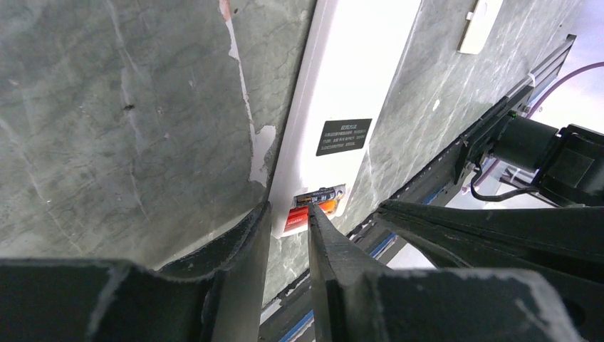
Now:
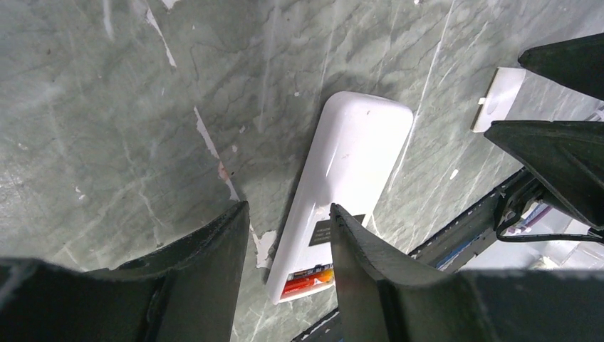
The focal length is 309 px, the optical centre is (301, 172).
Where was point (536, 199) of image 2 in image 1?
[488, 152]
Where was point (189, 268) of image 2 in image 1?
on the gripper
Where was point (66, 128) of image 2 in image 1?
out of view
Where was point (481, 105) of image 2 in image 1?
[469, 21]
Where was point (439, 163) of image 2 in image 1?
[427, 85]
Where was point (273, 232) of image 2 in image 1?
[272, 128]
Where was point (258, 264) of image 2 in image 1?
[252, 175]
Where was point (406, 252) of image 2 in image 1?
[388, 195]
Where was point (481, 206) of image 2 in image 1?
[448, 153]
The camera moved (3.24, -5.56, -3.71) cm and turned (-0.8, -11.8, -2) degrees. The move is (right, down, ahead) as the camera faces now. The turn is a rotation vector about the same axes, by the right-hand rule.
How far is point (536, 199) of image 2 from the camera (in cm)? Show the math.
Match in image 1: (488, 152)
Lens distortion: small
With the camera's turn undone = (488, 152) rotated by (0.8, 11.8, 2) degrees = (590, 153)
Shift in x = 590 − 536 = 54 px
Pixels from centre = 590 − 301 = 289 px
Depth = (focal length × move right − pixels from centre × move ahead) ÷ shift = (309 × 3.24 − 289 × (-3.71)) ÷ 54 = (1001.16 − (-1072.19)) ÷ 54 = 2073.35 ÷ 54 = 38.4 cm
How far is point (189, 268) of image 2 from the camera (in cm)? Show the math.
Match in image 1: it moves with the camera, so can't triangulate
Estimated depth ≈ 7.2 cm
